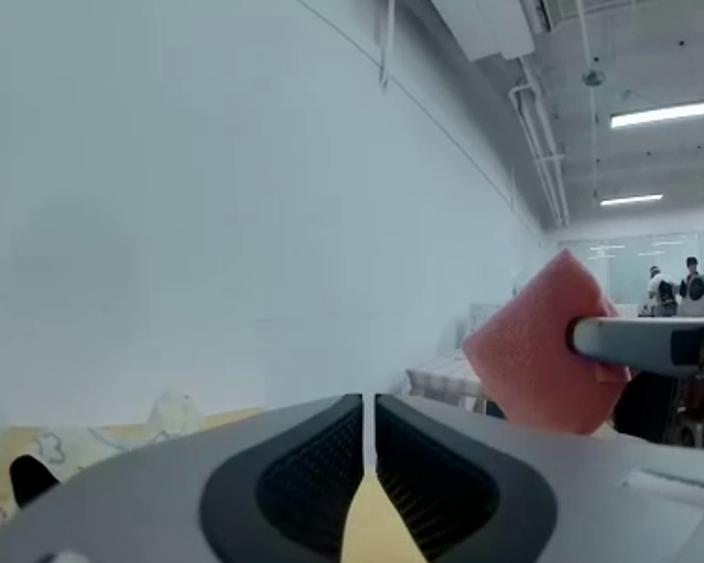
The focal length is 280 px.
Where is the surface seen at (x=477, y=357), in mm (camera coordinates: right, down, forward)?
(85, 53, 181)

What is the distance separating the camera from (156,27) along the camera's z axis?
1.532 feet

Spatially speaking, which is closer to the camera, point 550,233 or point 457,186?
point 457,186

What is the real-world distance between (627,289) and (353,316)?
17.054ft

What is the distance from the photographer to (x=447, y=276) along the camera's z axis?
1.49 m

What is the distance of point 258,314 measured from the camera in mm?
723

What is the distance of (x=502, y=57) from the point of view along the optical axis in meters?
2.04

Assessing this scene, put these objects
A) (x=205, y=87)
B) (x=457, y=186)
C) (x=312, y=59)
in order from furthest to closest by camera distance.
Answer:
(x=457, y=186) > (x=312, y=59) > (x=205, y=87)

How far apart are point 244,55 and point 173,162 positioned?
40.3 cm

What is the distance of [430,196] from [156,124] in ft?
4.01

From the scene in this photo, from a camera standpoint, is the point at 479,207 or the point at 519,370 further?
the point at 479,207

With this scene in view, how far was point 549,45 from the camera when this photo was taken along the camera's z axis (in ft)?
6.14

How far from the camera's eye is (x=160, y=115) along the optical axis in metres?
0.53

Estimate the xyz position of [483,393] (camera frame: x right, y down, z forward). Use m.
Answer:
(0.410, 0.363, 0.823)

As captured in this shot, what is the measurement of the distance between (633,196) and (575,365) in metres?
5.99

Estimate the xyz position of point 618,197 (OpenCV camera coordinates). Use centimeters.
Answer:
(467.7, -138.0, 363.6)

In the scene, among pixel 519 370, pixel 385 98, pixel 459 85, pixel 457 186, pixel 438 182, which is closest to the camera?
pixel 519 370

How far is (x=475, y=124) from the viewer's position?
202.8cm

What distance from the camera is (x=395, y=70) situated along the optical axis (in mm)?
1184

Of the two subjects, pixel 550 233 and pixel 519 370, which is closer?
pixel 519 370

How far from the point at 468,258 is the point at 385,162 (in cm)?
92.0

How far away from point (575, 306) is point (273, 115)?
0.86 metres

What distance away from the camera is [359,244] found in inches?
39.32
